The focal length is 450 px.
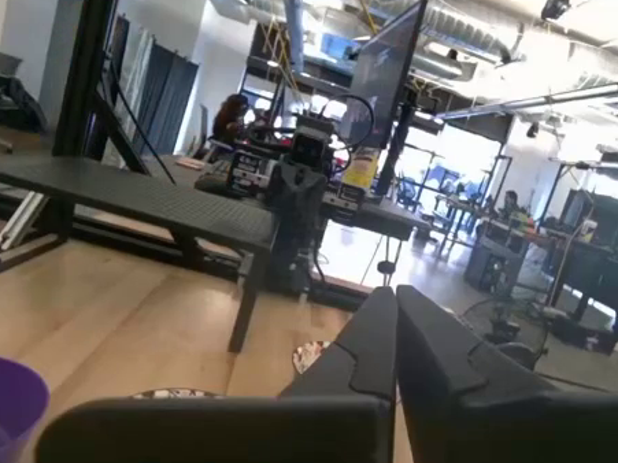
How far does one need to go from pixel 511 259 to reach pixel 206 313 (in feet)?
12.235

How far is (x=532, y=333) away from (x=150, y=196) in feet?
10.578

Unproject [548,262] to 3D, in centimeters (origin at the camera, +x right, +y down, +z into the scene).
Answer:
(208.9, 26.9, 370.5)

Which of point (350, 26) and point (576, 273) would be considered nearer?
point (576, 273)

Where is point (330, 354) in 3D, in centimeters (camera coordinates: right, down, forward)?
(0.4, 1.9, 7.0)

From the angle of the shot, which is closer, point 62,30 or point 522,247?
point 522,247

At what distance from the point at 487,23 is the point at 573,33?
78.4cm

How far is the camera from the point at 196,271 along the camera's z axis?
2.504 ft

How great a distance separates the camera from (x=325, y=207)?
0.624m

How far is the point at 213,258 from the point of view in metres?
0.787

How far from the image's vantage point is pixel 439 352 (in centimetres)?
7.0

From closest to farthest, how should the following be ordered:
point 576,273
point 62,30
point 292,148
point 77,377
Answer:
point 77,377
point 292,148
point 576,273
point 62,30

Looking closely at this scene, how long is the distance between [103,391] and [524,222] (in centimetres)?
418.0

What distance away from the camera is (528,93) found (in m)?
4.234

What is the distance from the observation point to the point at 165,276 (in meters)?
0.707

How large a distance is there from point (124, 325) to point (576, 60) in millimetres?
4304

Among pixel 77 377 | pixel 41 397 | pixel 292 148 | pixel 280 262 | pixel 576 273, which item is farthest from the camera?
pixel 576 273

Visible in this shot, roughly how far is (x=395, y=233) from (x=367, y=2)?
3352 millimetres

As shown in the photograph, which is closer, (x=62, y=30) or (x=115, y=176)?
(x=115, y=176)

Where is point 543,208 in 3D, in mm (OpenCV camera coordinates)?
(2291, -221, 4162)

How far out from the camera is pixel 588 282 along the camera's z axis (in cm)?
362.7

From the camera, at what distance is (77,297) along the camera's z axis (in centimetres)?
56.5

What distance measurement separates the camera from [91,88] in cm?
69.0
